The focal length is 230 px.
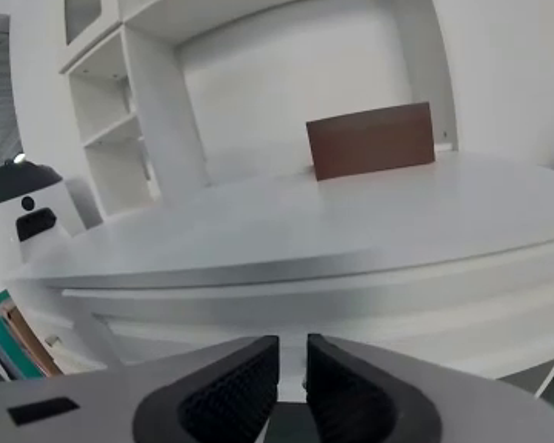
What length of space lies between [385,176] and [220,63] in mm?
632

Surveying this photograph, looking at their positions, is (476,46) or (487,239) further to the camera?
(476,46)

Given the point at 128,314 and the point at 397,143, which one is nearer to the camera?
the point at 128,314

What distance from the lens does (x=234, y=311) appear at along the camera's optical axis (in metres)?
0.158

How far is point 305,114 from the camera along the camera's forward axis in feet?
2.097

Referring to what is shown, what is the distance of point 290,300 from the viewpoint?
0.477 feet

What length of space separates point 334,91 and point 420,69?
24.0 cm

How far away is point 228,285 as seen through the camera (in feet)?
0.515

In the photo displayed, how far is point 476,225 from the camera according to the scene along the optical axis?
0.397 feet

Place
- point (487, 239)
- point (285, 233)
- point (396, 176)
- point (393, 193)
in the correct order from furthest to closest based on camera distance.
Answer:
point (396, 176) → point (393, 193) → point (285, 233) → point (487, 239)

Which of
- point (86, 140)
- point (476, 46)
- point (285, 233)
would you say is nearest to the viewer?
point (285, 233)

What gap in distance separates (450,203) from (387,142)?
0.629 feet

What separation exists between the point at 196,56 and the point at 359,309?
2.730 feet

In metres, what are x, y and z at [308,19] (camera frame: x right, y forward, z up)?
(0.081, 0.536, 0.581)

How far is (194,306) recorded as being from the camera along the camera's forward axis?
0.543ft

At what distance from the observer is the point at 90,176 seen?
0.590 meters

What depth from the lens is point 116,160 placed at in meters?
0.679

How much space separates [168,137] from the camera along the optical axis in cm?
58.6

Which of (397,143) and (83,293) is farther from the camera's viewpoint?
(397,143)

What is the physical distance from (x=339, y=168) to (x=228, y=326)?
28.5cm

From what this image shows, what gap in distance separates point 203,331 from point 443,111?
569mm

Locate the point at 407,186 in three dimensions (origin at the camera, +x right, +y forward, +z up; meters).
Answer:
(0.142, 0.230, 0.038)

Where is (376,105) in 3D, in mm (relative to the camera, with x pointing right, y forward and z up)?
(278, 584, 332)
